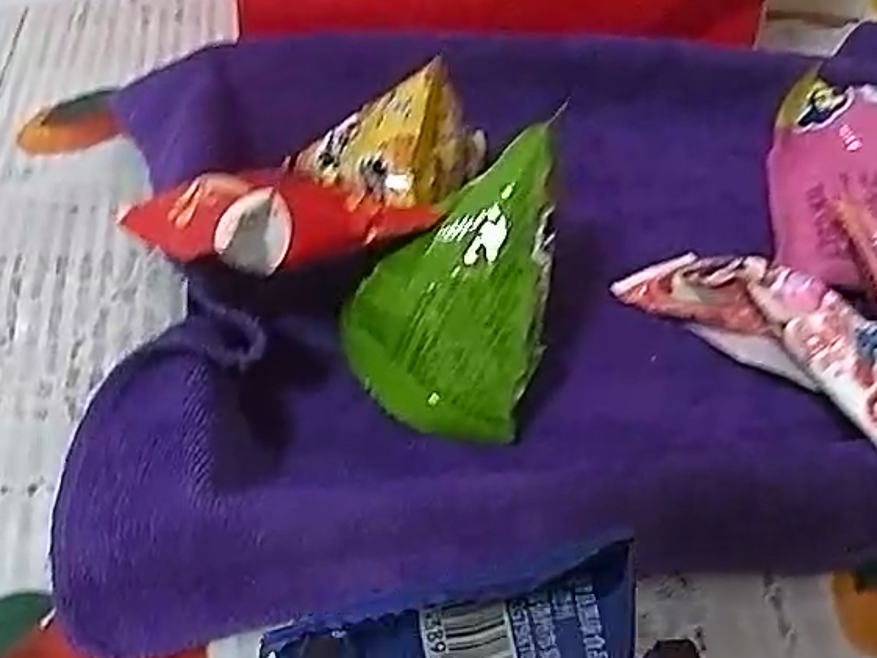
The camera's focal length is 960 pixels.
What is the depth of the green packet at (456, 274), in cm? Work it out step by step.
Actual span ≈ 4.7 cm
Opposite edges: (376, 265), (548, 286)
Span in pixels = √((548 − 376)² + (286 − 265)²) = 173 px
Depth = focal length × actual span ÷ span in pixels = 960 × 4.7 ÷ 173 = 26.1 cm
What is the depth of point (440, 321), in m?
0.249
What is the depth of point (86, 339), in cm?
27.3
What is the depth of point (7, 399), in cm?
25.6
